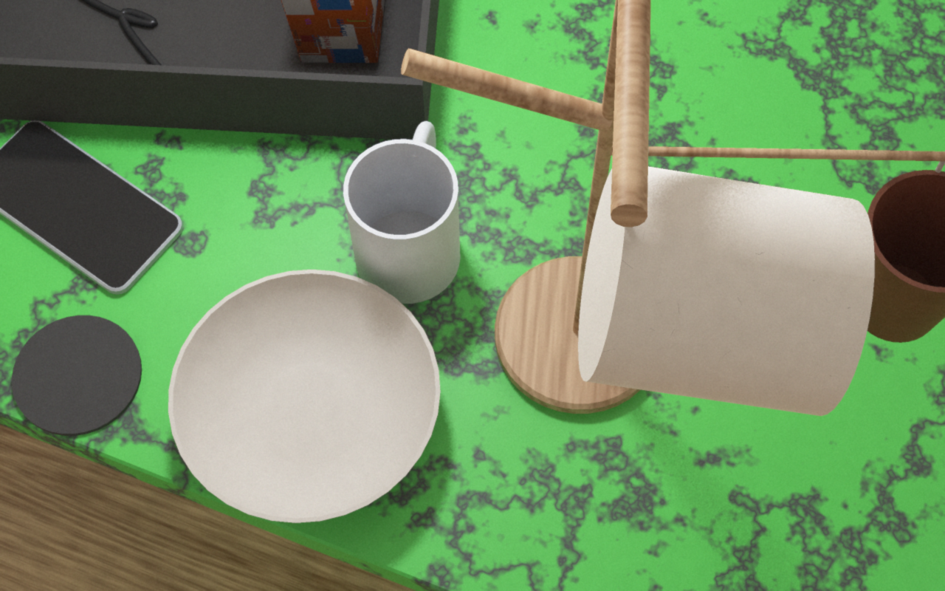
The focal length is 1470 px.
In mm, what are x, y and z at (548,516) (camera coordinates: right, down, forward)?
(51, 147, 980)

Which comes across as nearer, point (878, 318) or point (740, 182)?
point (740, 182)

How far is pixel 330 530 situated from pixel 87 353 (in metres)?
0.216

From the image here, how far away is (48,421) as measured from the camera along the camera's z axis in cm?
100.8

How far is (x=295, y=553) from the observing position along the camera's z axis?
6.021ft

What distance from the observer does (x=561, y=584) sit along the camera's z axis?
3.151 feet

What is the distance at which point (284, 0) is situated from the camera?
1.065 m

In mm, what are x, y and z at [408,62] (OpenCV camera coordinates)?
(-32, -118, 742)

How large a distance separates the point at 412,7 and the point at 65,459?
3.208 feet

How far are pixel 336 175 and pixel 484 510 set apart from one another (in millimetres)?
281

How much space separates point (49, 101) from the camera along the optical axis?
109.2 cm

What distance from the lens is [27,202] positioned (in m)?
1.078

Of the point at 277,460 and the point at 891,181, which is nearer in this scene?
the point at 891,181

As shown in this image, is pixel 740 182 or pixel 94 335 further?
pixel 94 335

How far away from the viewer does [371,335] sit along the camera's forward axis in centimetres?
102.0

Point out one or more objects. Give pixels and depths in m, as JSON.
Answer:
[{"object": "cup", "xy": [911, 252], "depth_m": 0.858}, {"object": "mug", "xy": [404, 205], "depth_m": 1.070}]

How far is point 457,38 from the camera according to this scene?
1.148 m

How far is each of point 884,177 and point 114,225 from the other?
0.568 metres
